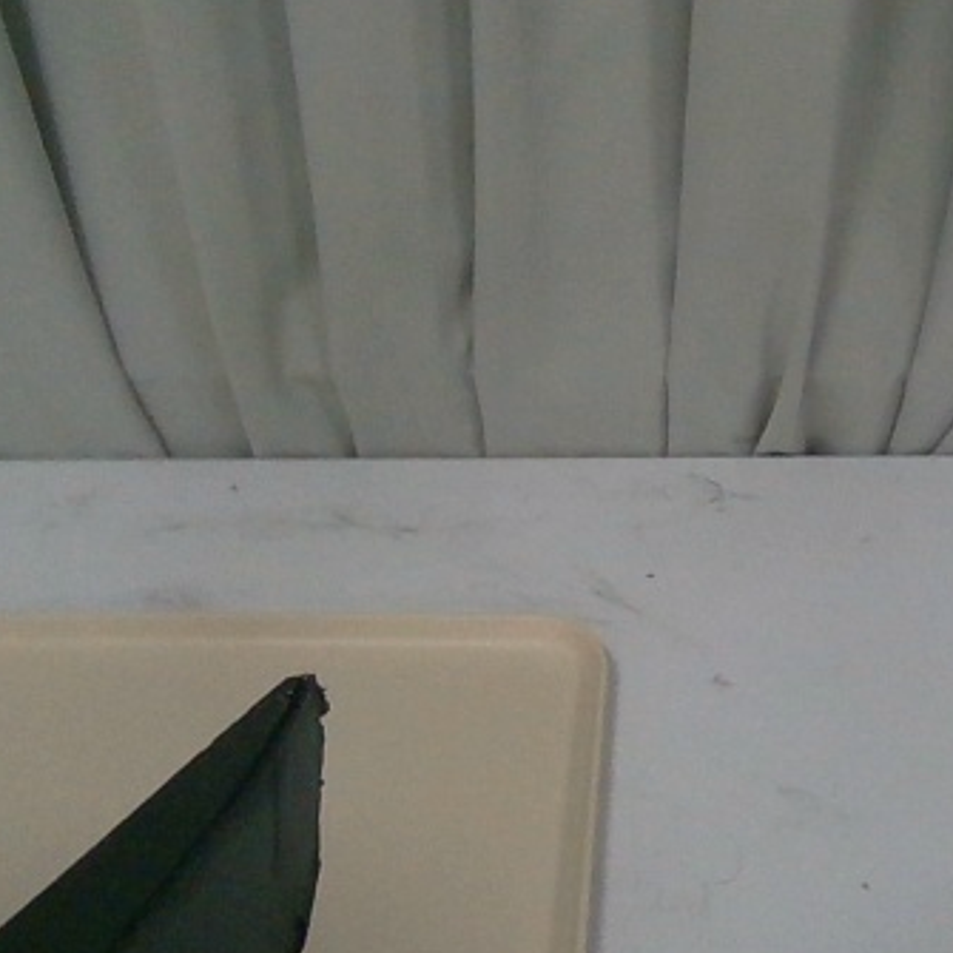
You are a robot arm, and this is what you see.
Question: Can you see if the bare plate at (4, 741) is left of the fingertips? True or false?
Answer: True.

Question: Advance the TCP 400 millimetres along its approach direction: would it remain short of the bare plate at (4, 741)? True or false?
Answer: False.

